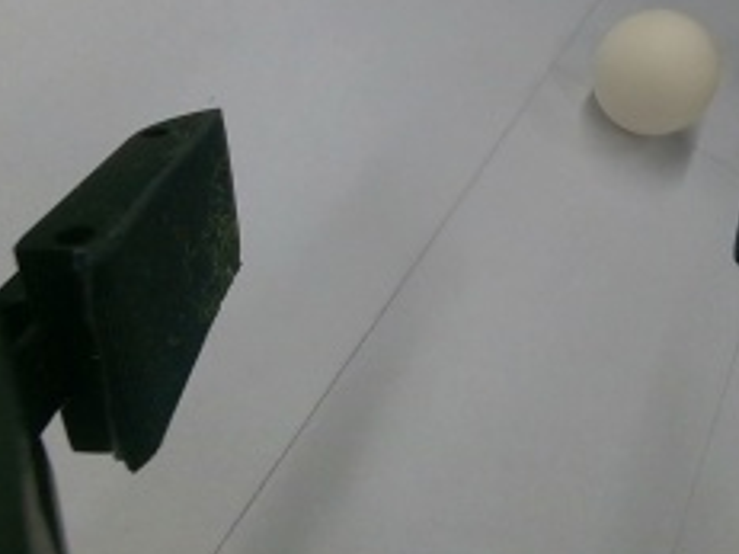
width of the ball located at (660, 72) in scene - 1.5 in
